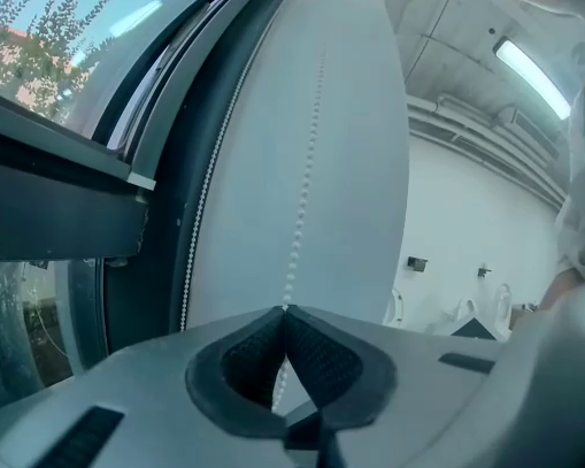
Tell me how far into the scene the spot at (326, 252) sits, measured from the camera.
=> roughly 182 millimetres
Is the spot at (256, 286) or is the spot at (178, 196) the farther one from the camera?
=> the spot at (256, 286)
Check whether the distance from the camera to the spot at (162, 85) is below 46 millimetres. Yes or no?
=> no
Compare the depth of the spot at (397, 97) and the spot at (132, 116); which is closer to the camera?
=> the spot at (132, 116)
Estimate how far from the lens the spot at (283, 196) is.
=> roughly 187 millimetres
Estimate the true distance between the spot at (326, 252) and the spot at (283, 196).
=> roughly 77 millimetres
